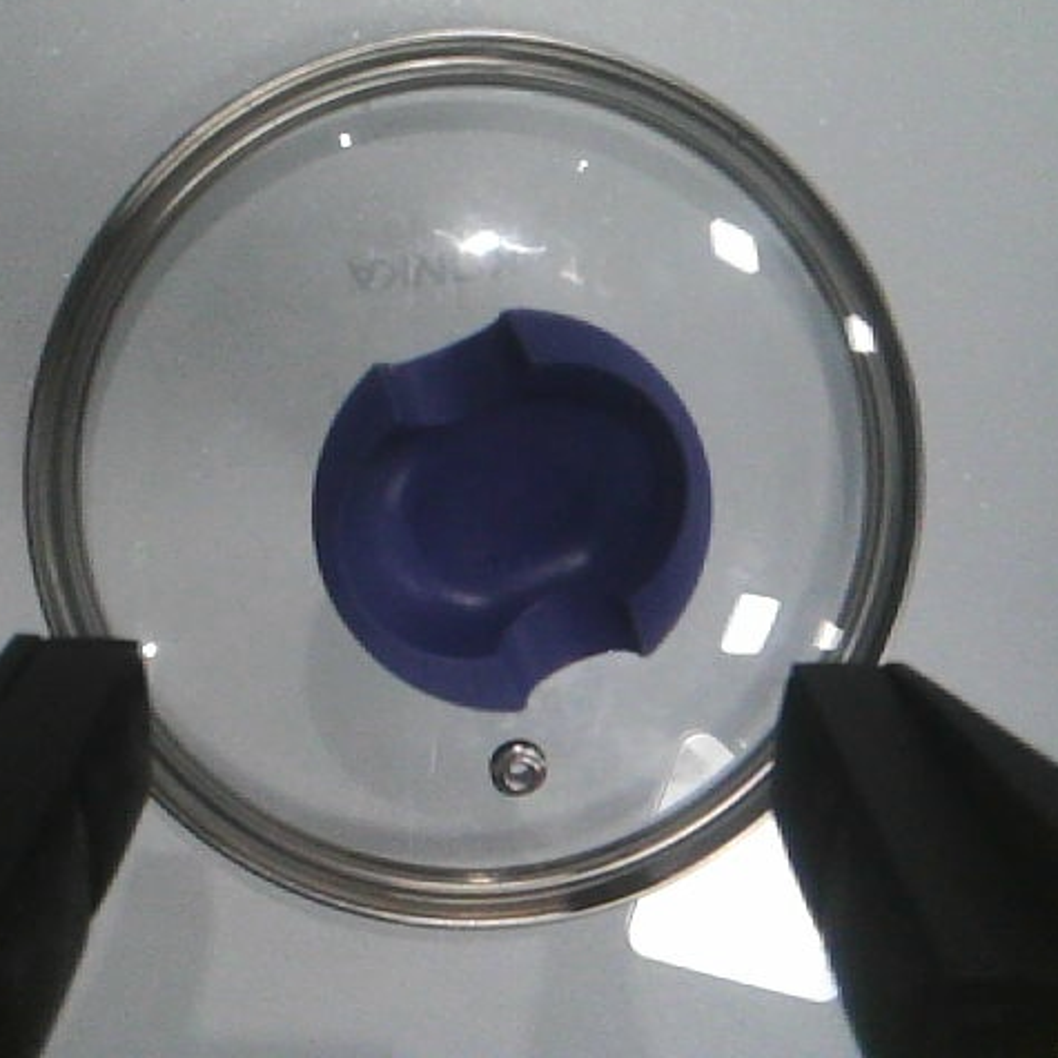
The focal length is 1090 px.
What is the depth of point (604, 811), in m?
0.226
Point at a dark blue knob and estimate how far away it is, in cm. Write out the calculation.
Position in the image: (515, 479)
Edge pixels: (328, 590), (693, 430)
Size in the image = sqrt((693 - 328)**2 + (590 - 430)**2) = 399 px
Physical size ~ 6.2 cm
Depth = focal length * physical size / size in the image = 1090 * 6.2 / 399 = 16.9 cm
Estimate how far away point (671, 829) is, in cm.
22.5
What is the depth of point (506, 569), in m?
0.173
